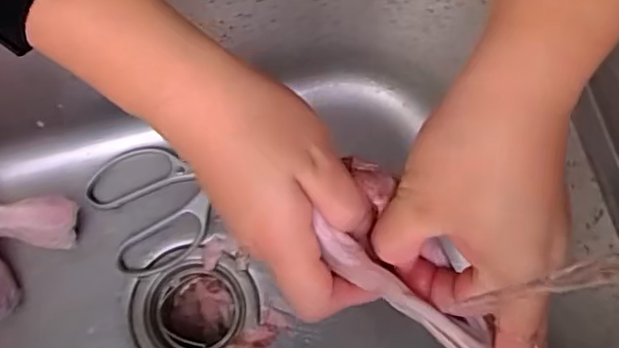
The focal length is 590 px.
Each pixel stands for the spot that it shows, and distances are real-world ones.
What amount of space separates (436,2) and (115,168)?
0.308 m

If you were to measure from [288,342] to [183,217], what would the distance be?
140mm

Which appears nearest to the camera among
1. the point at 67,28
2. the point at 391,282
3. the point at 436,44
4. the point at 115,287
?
the point at 67,28

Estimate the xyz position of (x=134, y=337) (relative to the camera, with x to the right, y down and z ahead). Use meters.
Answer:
(-0.150, 0.140, 0.497)

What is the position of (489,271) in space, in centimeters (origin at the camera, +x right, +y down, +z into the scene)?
(7.1, 3.9, 23.8)

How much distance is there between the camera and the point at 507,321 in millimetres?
266

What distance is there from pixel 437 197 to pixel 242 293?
12.23 inches

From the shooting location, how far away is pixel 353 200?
245 millimetres

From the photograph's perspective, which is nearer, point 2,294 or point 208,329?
point 2,294

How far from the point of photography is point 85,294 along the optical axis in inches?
19.80

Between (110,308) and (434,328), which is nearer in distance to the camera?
(434,328)

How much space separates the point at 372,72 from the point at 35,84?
0.319 m

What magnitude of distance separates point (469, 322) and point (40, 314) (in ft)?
1.242

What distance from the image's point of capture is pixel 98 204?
0.516 meters

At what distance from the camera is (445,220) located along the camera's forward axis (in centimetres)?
23.9

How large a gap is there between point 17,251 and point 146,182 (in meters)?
0.127

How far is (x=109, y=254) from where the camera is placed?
0.510 metres

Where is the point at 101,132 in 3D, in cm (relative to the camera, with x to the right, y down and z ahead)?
(-19.0, -3.8, 52.6)

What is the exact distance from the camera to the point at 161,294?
0.520 meters

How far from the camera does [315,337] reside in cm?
49.5

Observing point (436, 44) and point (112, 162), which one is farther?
point (112, 162)

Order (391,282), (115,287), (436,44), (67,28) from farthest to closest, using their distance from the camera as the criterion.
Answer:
(115,287) → (436,44) → (391,282) → (67,28)

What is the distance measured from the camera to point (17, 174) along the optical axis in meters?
0.524
